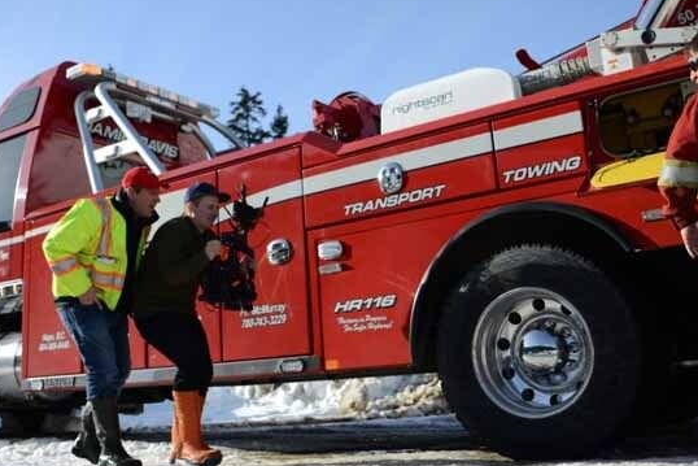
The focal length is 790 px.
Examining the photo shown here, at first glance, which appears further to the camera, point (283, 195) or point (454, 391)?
point (283, 195)

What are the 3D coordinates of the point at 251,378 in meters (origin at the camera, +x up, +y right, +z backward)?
(-0.90, -0.61, -4.94)

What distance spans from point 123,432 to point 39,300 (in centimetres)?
199

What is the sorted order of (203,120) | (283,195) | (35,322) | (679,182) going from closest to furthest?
(679,182) < (283,195) < (35,322) < (203,120)

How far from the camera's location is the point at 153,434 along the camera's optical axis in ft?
25.2

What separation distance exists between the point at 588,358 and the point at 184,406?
226 cm

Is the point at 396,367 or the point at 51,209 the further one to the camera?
the point at 51,209

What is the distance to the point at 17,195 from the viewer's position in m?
7.19

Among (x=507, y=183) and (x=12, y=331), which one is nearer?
(x=507, y=183)

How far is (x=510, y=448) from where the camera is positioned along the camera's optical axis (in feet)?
12.8

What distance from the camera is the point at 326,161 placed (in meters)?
4.70

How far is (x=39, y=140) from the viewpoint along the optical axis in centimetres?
719

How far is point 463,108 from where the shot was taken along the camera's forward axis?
439cm

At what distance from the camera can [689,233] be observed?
3317 millimetres

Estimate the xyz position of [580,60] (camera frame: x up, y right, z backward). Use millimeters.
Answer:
(979, 1310, -4455)

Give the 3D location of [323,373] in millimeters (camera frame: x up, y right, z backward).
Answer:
(-805, -148, -4612)

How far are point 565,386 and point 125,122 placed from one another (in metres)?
4.41

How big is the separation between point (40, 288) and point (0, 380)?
3.60 feet

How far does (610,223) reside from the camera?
12.2ft

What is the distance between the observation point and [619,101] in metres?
4.02

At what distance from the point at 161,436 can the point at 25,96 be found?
350cm

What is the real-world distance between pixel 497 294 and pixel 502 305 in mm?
69

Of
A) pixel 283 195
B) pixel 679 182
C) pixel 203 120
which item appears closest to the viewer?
pixel 679 182
